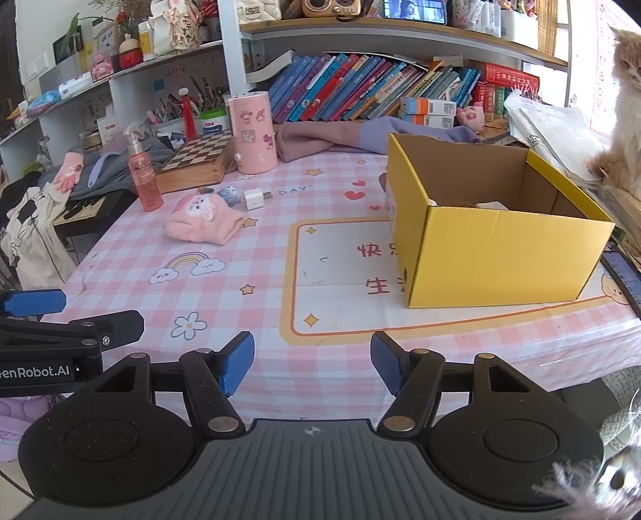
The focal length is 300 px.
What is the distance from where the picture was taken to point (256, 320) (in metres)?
0.29

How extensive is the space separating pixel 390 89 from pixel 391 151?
0.46 metres

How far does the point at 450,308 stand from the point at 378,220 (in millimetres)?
178

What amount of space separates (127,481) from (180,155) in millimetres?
685

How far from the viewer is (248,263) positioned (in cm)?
36.1

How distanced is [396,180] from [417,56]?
675 millimetres

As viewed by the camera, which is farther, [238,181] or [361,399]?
[238,181]

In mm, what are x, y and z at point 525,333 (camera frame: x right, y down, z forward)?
(222, 69, 247)

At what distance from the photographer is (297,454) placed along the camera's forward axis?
1.90 inches

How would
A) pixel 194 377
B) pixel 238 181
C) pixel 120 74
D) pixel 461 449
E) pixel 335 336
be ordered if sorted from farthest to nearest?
pixel 120 74, pixel 238 181, pixel 335 336, pixel 194 377, pixel 461 449

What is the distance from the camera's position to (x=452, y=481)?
3.9cm

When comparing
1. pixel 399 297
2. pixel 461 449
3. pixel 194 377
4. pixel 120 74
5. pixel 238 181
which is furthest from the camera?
pixel 120 74

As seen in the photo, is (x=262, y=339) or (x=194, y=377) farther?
(x=262, y=339)

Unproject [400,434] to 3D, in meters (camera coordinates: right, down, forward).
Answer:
(0.019, 0.035, 0.054)

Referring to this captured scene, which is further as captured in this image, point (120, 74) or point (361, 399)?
point (120, 74)

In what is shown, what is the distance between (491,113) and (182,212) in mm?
881

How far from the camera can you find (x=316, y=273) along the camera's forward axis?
33.9 cm

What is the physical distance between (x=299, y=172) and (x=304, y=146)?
0.10 meters

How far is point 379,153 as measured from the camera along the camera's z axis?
2.049 ft

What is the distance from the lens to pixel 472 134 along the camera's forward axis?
0.61 m

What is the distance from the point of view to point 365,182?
1.686ft

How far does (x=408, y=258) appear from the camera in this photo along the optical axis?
11.41 inches

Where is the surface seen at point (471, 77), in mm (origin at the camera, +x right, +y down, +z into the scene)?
(446, -528, 620)
